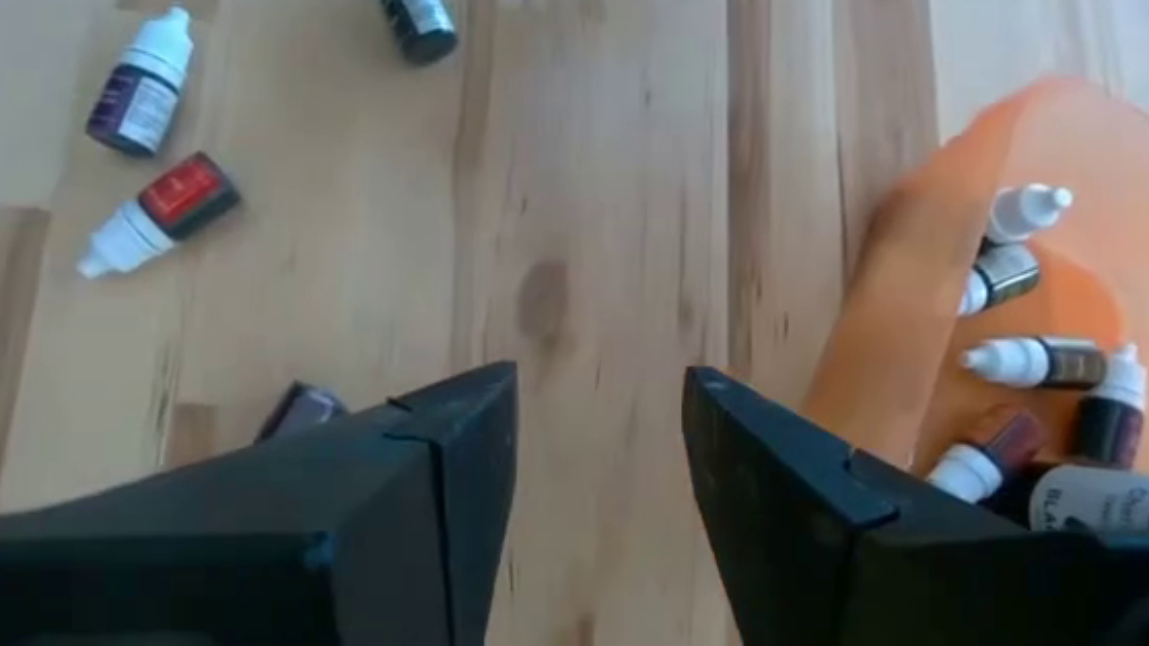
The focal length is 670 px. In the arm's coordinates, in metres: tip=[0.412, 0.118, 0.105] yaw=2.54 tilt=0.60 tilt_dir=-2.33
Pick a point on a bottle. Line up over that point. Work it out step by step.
Bottle: pixel (132, 112)
Where the gripper would land: (546, 411)
Gap right in the picture ≈ -0.125 m
Gap up in the picture ≈ 0.084 m
Picture right, in the arm's axes = (cos(yaw), sin(yaw)) = (cos(2.54), sin(2.54)) = (-0.824, 0.566)
Picture up, in the arm's axes = (-sin(yaw), cos(yaw)) = (-0.566, -0.824)
Move = gap right * picture right + gap up * picture up = -0.125 * (-0.824, 0.566) + 0.084 * (-0.566, -0.824) = (0.055, -0.140) m
New position = tip + move = (0.412, 0.118) + (0.055, -0.140) = (0.467, -0.022) m
Length of the move = sqrt(0.055^2 + (-0.140)^2) = 0.150 m
Lined up before moving (within 0.02 m)? 0.150 >= 0.02, so no
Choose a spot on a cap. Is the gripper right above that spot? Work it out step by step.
Cap: pixel (165, 42)
Where the gripper would land: (546, 411)
Gap right in the picture ≈ -0.120 m
Gap up in the picture ≈ 0.109 m
Picture right, in the arm's axes = (cos(yaw), sin(yaw)) = (cos(2.54), sin(2.54)) = (-0.824, 0.566)
Picture up, in the arm's axes = (-sin(yaw), cos(yaw)) = (-0.566, -0.824)
Move = gap right * picture right + gap up * picture up = -0.120 * (-0.824, 0.566) + 0.109 * (-0.566, -0.824) = (0.037, -0.158) m
New position = tip + move = (0.412, 0.118) + (0.037, -0.158) = (0.449, -0.040) m
Length of the move = sqrt(0.037^2 + (-0.158)^2) = 0.162 m
Lined up (within 0.02 m)? 0.162 >= 0.02, so no
